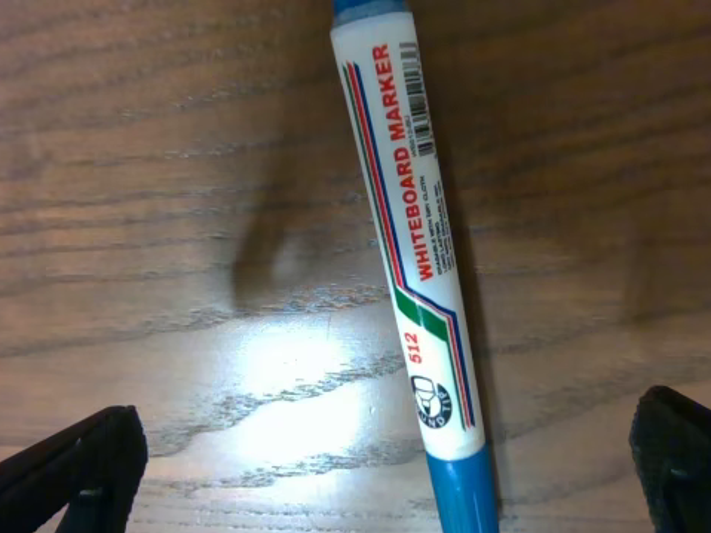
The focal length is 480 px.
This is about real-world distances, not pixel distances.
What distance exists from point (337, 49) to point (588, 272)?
0.235 feet

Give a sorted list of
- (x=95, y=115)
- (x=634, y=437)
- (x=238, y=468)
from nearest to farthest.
1. (x=634, y=437)
2. (x=95, y=115)
3. (x=238, y=468)

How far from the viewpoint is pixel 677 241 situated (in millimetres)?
101

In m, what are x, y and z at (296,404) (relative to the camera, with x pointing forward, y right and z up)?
(0.130, -0.016, -0.037)

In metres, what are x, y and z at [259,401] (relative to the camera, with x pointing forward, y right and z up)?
(0.132, -0.026, -0.037)

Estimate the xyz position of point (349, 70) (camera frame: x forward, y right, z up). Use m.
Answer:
(0.088, -0.001, 0.036)

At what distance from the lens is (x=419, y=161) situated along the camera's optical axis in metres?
0.09

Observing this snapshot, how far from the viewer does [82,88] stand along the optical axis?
0.371 feet

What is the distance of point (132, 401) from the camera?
13.9 centimetres

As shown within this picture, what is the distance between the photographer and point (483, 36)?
96 mm

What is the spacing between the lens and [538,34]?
0.09m

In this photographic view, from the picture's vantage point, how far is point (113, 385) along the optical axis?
138 mm

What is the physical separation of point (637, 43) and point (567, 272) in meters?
0.05

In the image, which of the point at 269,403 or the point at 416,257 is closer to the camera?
the point at 416,257

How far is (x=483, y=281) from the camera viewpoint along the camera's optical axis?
0.363 feet

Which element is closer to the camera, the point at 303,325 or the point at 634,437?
the point at 634,437

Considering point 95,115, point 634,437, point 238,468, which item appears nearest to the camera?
point 634,437

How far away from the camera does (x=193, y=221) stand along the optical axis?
4.67 inches

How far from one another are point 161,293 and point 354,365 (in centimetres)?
5.3

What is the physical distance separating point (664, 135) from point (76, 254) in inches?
5.56

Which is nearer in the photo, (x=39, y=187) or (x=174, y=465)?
(x=39, y=187)

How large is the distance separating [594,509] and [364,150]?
0.365 feet

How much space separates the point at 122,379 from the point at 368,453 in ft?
0.24
